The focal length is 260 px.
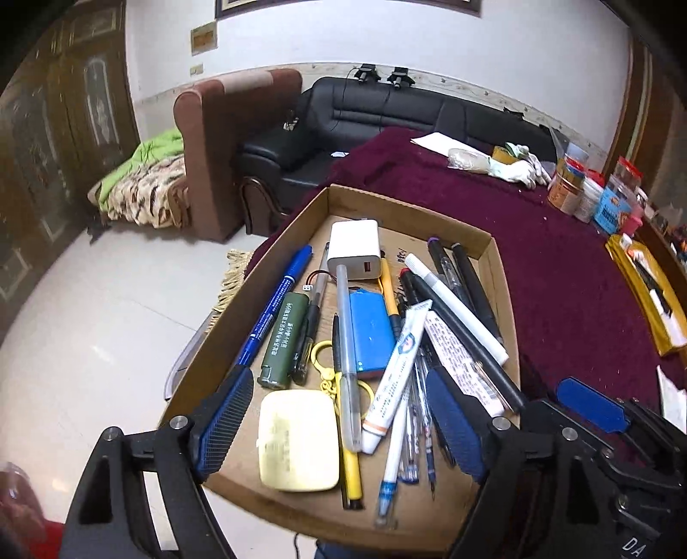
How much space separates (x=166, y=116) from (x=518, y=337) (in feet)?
9.862

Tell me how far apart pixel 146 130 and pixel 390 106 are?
100.66 inches

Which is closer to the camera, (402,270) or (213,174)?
(402,270)

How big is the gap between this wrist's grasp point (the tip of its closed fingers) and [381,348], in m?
0.052

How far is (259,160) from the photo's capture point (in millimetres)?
1134

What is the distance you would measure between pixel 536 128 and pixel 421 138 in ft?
4.095

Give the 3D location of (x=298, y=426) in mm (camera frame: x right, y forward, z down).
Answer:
(-24, 137, 74)

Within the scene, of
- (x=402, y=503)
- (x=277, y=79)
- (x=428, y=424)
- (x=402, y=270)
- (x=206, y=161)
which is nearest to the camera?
(x=402, y=503)

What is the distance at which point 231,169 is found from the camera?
1194 millimetres

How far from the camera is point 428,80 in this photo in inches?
46.66

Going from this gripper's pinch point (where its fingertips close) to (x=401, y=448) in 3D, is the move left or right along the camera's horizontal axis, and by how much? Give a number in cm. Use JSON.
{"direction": "right", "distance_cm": 3.9}

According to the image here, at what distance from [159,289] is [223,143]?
82.6 centimetres

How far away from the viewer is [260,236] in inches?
58.18

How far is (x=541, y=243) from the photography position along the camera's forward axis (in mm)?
343

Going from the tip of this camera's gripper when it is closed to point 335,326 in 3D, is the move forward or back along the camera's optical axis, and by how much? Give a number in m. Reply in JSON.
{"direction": "forward", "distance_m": 0.064}

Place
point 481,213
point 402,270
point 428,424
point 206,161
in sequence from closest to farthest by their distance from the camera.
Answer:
point 428,424 < point 402,270 < point 481,213 < point 206,161

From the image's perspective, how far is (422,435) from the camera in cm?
15.0

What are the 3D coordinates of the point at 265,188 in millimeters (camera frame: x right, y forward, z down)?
(-384, 1247, -553)

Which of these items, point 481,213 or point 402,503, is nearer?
point 402,503

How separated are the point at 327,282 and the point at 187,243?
60.79 inches

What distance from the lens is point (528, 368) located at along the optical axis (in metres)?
0.196

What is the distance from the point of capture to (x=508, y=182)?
495 millimetres

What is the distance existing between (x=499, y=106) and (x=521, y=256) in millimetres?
1602

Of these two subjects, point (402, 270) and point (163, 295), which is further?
point (163, 295)

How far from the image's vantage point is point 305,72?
1.334 meters

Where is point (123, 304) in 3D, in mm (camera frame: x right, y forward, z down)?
(-1206, 1102, 44)

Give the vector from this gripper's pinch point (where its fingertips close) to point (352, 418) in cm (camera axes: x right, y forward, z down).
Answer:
(0.8, 1.7, 3.9)
